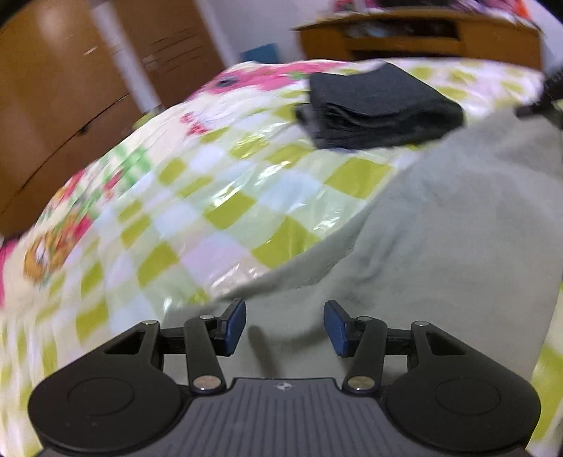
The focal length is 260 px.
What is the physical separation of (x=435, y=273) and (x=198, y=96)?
3.137 ft

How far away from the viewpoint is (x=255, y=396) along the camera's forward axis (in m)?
0.054

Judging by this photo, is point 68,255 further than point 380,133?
Yes

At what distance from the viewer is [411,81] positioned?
0.338 meters

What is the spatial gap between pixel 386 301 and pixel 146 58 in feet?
9.595

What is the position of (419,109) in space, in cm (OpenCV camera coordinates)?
(17.4, -17.2, 26.8)

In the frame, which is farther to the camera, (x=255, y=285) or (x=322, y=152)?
(x=322, y=152)

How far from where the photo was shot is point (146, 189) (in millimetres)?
457

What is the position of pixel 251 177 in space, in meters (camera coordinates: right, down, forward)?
(-0.042, -0.088, 0.338)

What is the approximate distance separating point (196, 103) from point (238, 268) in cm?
75.6

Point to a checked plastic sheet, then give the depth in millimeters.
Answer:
[218, 196], 336 millimeters

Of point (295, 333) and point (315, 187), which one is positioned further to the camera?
point (315, 187)

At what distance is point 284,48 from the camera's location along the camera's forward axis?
6.116 feet

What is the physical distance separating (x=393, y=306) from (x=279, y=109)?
43.2cm

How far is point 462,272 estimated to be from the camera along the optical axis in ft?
0.518

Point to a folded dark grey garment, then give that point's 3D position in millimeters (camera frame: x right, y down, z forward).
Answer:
(380, 105), at (129, -186, 297)

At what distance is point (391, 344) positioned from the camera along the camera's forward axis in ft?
0.299

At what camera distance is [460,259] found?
0.165 m

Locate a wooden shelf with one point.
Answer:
[422, 31]

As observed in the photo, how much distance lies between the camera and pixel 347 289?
183 millimetres
